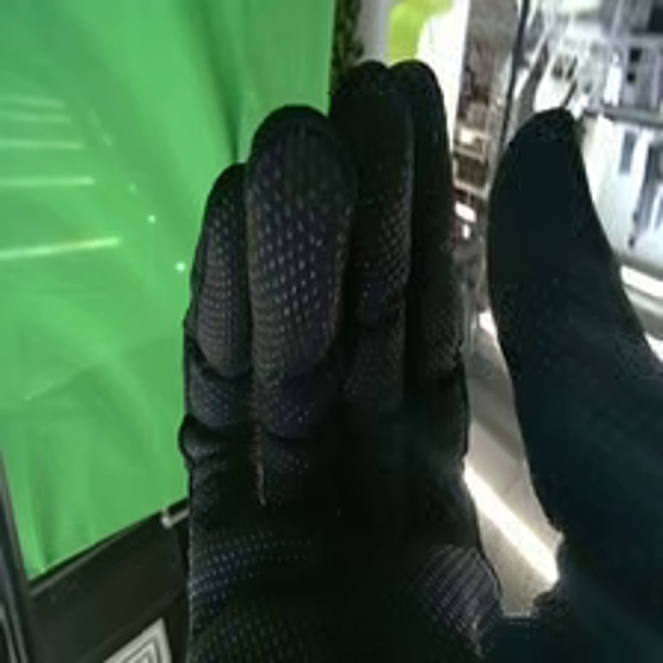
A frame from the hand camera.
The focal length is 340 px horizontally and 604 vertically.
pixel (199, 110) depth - 1.04 m
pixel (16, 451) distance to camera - 0.93 m
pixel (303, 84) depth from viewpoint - 1.20 m
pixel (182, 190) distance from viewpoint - 1.06 m
